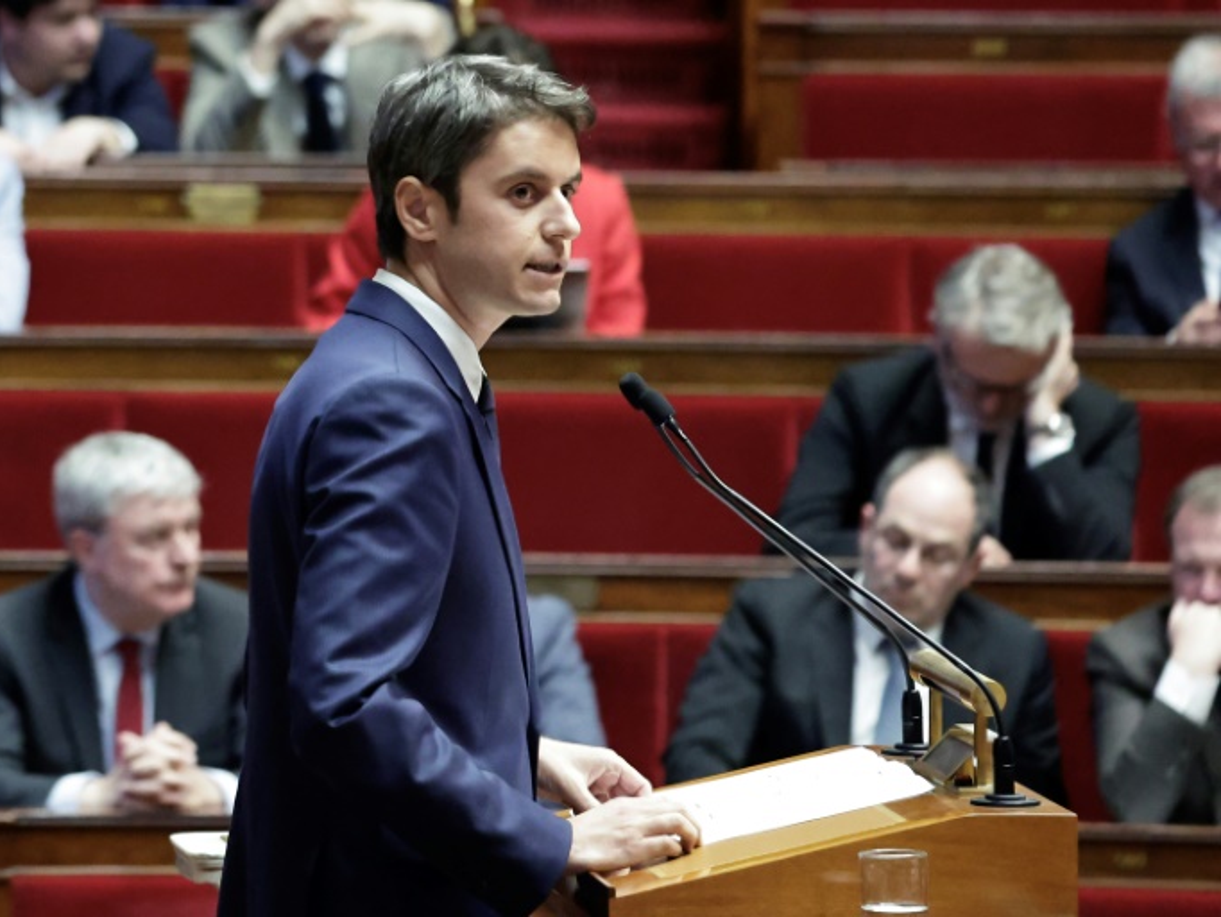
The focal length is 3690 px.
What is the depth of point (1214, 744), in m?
4.651
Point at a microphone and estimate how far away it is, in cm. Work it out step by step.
Position in the image: (838, 591)
Endpoints: (623, 377), (1035, 803)
Span in the image = sqrt((1035 - 623)**2 + (803 - 377)**2) = 593 px
Real span ~ 52.4 cm
Depth = focal length * real span / span in the image = 3690 * 52.4 / 593 = 326.1 cm
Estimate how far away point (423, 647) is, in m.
3.079
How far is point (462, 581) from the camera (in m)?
3.093
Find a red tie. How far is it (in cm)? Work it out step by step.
Position in the image: (129, 690)
Endpoints: (115, 756), (131, 640)
Span in the image = sqrt((131 - 115)**2 + (756 - 640)**2) = 117 px
Real span ~ 14.9 cm
Depth = focal length * real span / span in the image = 3690 * 14.9 / 117 = 469.9 cm
